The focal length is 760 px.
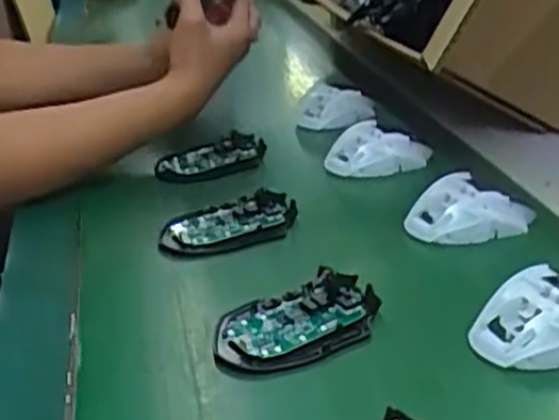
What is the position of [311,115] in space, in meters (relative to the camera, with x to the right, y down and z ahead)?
(0.037, -0.109, 0.880)

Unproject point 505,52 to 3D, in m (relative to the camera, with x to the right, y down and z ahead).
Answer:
(0.242, -0.169, 0.813)

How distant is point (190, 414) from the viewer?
43.5 centimetres

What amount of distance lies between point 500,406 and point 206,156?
434 mm

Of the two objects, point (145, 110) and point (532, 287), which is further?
point (145, 110)

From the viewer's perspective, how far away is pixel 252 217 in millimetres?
644

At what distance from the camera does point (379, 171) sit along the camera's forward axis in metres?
0.75

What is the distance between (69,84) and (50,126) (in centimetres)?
28.3

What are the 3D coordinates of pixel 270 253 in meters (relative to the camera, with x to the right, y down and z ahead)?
(-0.007, 0.034, 0.606)

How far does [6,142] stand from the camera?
72.9 centimetres

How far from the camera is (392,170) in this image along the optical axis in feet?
2.48

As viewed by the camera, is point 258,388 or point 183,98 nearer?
point 258,388

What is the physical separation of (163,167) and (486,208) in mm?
347

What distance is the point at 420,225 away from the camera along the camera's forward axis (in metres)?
0.63

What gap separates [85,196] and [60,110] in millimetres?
85

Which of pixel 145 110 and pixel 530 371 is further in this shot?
pixel 145 110

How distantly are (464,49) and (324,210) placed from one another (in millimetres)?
245

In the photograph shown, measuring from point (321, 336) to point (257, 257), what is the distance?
12.8 cm

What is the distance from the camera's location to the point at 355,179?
736 mm

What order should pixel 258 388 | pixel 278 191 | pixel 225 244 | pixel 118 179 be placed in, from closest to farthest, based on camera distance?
pixel 258 388
pixel 225 244
pixel 278 191
pixel 118 179

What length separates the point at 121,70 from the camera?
1037mm

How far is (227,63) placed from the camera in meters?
0.84

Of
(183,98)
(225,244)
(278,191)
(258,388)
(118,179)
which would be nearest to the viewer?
(258,388)
